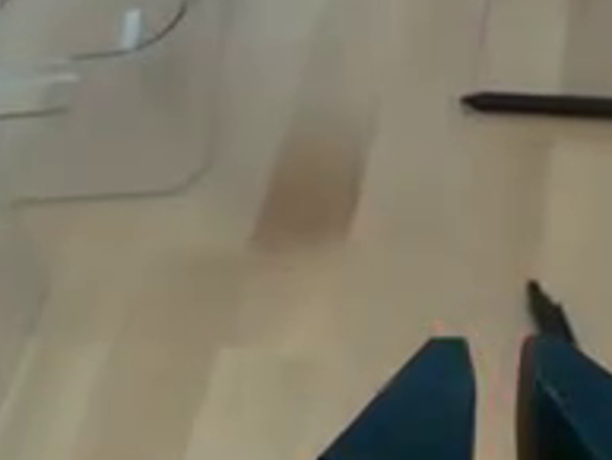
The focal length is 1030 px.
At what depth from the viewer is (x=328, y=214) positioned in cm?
51.2

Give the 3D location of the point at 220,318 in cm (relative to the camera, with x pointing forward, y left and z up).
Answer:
(48.4, 3.9, -4.1)

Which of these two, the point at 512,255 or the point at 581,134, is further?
the point at 581,134

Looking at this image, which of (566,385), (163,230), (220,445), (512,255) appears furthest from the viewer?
(163,230)

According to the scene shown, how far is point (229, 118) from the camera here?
1.836 feet

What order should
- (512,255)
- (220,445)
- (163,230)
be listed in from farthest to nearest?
(163,230) > (512,255) > (220,445)

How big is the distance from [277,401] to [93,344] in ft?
0.305

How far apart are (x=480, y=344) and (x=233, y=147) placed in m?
0.174

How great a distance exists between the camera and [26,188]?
1.793 feet

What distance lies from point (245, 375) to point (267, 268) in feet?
0.191

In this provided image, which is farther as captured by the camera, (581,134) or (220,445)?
(581,134)

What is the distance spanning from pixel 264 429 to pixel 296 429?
14mm

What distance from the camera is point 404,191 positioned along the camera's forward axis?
0.514 metres

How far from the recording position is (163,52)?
0.597 meters

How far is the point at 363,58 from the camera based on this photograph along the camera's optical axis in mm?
574

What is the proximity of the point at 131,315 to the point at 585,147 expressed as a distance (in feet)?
0.786

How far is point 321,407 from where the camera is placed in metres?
0.449

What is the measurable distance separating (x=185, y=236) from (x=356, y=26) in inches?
6.59

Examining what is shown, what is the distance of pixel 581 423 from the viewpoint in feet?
0.267

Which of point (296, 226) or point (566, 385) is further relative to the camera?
point (296, 226)

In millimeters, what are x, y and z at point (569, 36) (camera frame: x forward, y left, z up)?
(566, -149, 109)

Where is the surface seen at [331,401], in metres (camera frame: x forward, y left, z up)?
(0.451, -0.012, -0.075)

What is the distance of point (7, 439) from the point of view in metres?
0.461
